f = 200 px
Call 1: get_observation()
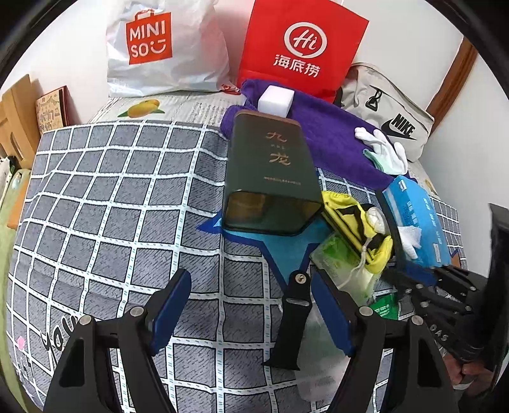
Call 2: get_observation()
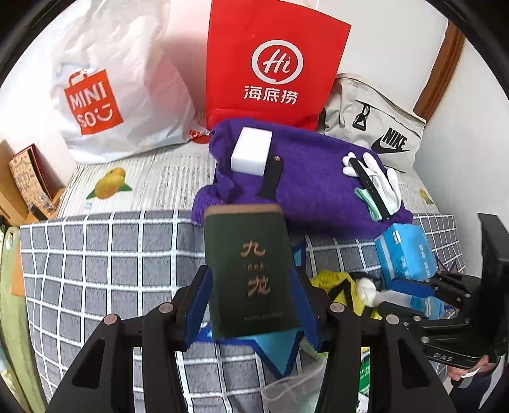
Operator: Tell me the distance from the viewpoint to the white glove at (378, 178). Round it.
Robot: 12 inches
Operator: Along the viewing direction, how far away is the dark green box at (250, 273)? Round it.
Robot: 6 inches
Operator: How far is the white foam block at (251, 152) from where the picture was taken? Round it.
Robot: 11 inches
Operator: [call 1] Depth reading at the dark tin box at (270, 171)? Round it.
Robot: 6 inches
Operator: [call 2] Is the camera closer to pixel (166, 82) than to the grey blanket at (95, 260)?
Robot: No
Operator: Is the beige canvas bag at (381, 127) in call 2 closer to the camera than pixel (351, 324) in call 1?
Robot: No
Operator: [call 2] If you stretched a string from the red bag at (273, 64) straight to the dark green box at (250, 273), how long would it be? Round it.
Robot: 12 inches
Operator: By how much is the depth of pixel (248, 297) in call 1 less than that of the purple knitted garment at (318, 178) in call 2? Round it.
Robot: 6 inches
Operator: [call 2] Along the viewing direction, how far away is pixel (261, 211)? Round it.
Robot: 7 inches
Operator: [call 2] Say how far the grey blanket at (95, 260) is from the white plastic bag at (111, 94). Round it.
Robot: 8 inches
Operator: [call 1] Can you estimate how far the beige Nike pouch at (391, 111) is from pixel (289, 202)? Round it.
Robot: 18 inches
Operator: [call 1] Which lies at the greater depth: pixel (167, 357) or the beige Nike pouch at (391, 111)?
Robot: The beige Nike pouch at (391, 111)
